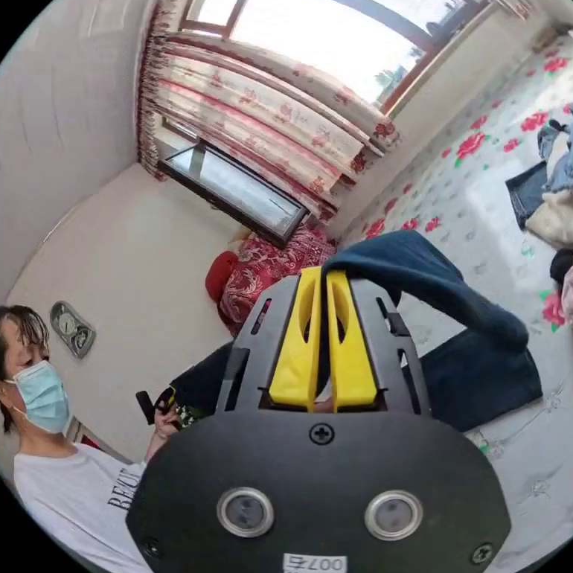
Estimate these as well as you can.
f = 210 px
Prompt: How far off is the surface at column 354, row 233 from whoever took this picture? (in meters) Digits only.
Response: 1.566

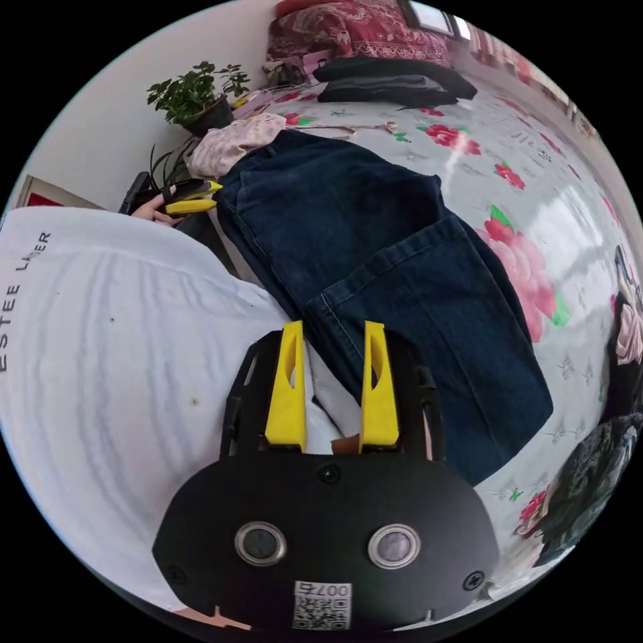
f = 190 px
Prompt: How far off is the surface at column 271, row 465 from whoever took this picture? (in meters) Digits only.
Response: 0.045

